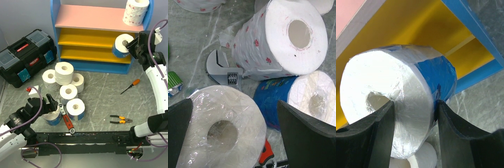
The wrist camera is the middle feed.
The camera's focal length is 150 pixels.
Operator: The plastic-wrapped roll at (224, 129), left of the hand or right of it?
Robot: Left.
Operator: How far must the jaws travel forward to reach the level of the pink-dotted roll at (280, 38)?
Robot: Approximately 3.3 inches.
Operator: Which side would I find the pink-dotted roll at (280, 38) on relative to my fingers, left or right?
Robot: Right.
